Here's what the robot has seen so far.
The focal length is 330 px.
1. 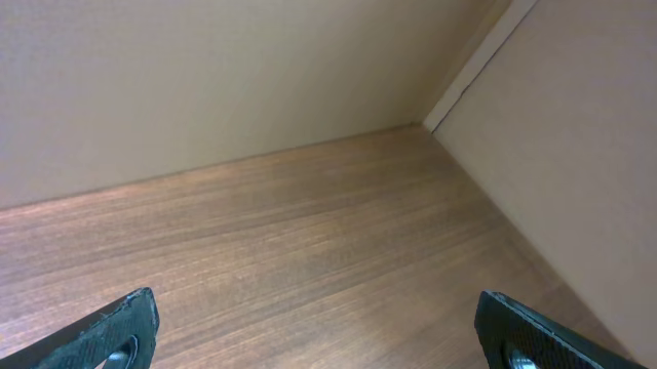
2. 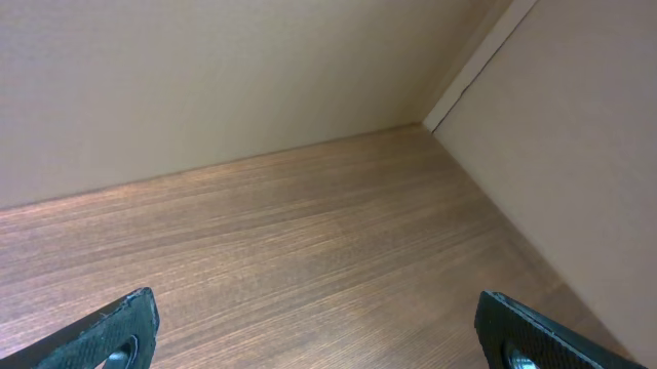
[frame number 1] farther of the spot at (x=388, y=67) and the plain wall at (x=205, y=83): The spot at (x=388, y=67)
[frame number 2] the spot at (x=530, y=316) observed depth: 74 mm
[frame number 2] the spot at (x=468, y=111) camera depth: 656 mm
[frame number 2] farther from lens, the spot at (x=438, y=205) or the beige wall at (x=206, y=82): The spot at (x=438, y=205)
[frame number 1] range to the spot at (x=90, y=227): 401 mm
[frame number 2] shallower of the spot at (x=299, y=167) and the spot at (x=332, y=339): The spot at (x=332, y=339)
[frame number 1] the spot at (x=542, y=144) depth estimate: 557 mm
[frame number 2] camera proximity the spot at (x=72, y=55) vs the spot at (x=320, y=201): The spot at (x=72, y=55)
